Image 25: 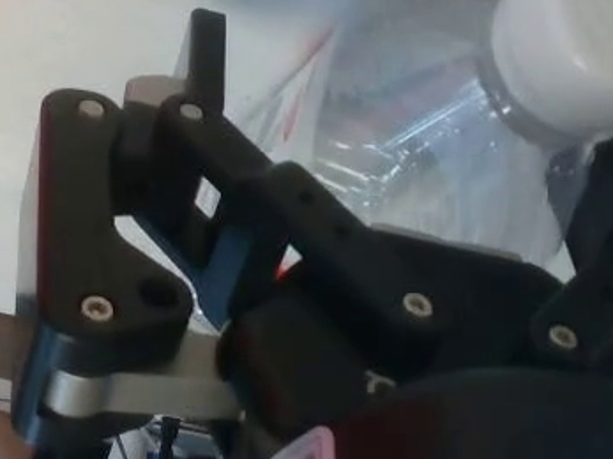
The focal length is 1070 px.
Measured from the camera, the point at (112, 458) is 60.5 inches away.
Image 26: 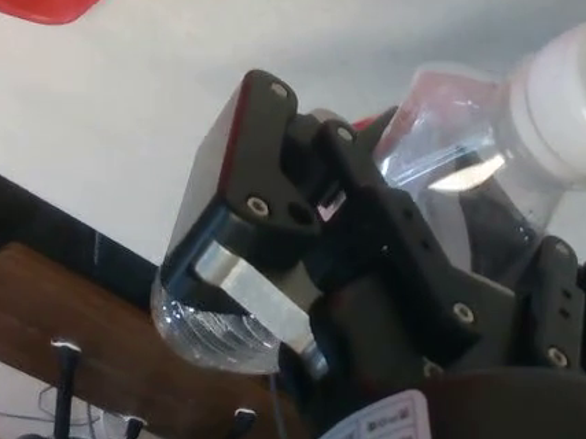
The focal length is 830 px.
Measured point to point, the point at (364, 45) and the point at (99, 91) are 7.7 inches apart.
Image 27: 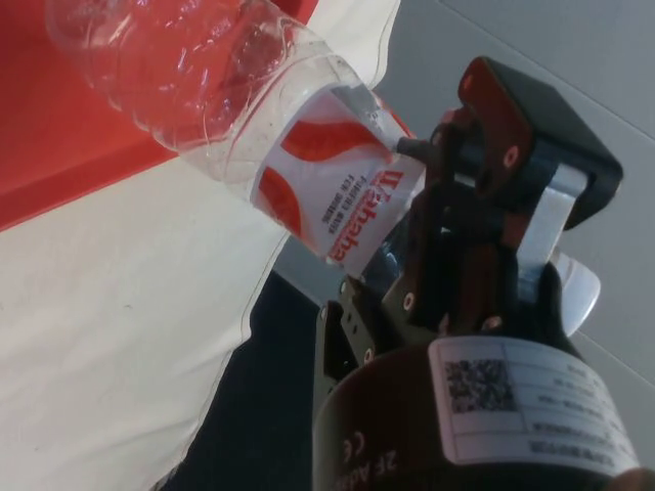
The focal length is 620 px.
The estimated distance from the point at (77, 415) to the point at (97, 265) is 8.3 inches.
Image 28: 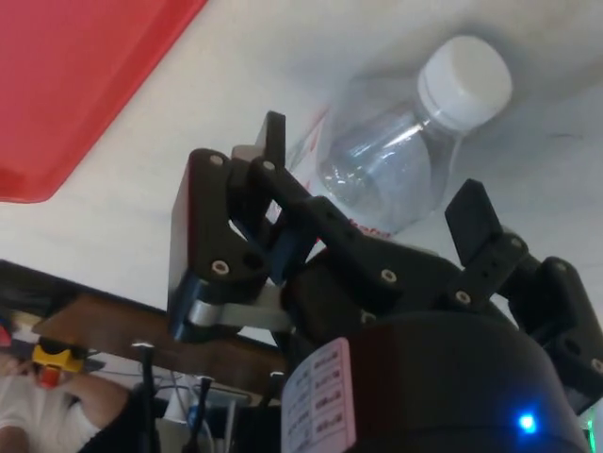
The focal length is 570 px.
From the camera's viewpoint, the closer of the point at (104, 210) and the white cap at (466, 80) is the white cap at (466, 80).
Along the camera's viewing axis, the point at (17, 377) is 69.0 inches out.
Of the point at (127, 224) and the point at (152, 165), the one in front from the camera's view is the point at (152, 165).
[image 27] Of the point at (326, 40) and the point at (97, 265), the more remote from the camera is the point at (326, 40).
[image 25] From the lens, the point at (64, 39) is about 11.3 inches away.
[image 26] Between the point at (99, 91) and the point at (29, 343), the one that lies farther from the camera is the point at (29, 343).
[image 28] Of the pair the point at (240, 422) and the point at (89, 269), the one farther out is the point at (240, 422).
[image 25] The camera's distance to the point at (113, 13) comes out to 10.6 inches.
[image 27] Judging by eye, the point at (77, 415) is 22.5 inches from the camera.
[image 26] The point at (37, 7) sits 19.4 inches from the camera.
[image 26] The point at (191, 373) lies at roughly 43.1 inches from the camera.
